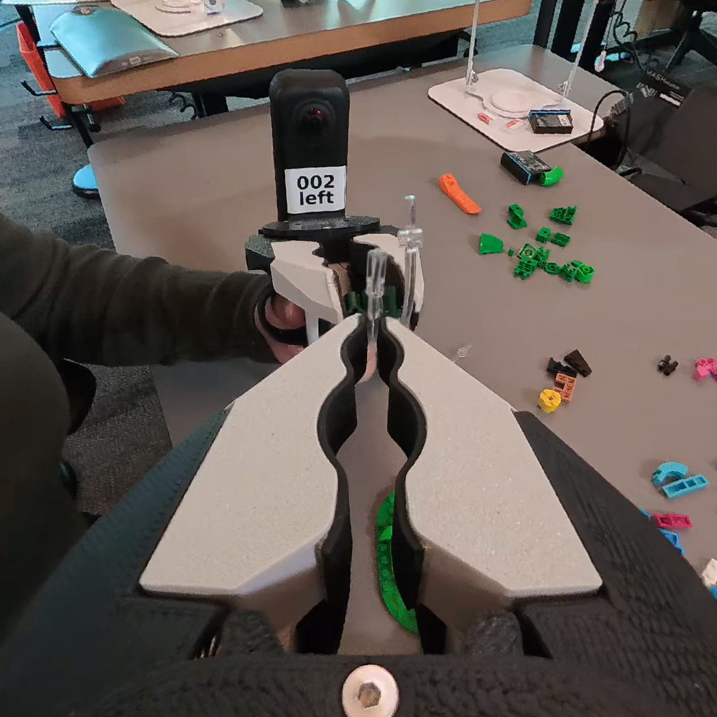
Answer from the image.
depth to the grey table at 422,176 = 59.9 cm
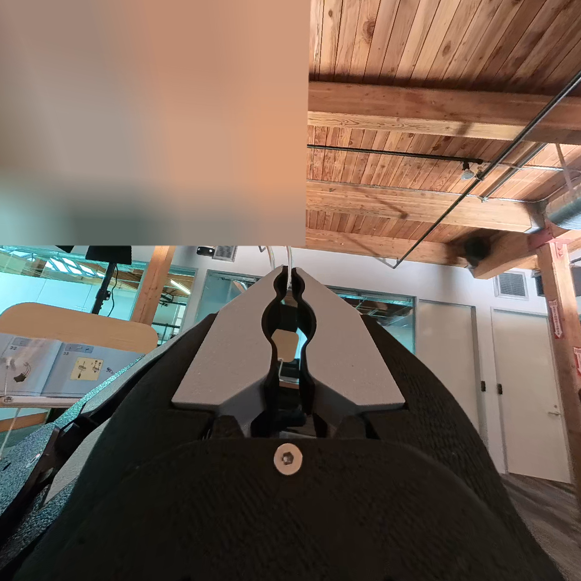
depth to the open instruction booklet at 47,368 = 57.2 cm
